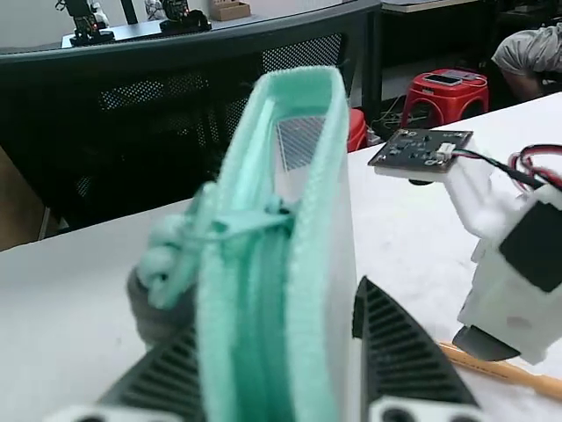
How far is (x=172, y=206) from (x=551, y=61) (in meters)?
1.37

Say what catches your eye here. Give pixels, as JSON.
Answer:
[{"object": "green pouch", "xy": [294, 158]}]

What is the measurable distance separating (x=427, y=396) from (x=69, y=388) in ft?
1.02

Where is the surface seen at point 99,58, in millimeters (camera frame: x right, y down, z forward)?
(-175, -147, 382)

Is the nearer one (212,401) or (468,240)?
(212,401)

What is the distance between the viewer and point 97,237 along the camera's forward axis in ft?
1.51

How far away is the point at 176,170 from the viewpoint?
1.786 feet

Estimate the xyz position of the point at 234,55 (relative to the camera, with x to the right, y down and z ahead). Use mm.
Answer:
(-52, -172, 437)

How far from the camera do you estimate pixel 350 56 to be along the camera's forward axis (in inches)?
20.44

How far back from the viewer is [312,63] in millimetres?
503

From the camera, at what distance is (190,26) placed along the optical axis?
1.05 metres

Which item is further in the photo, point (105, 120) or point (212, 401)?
point (105, 120)

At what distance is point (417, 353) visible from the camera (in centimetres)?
9.7

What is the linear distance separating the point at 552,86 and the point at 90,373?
1554 millimetres

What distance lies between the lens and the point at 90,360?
324 millimetres

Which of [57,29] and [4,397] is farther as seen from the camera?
[57,29]

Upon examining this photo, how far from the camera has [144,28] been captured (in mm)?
1139

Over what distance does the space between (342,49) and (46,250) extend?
429mm
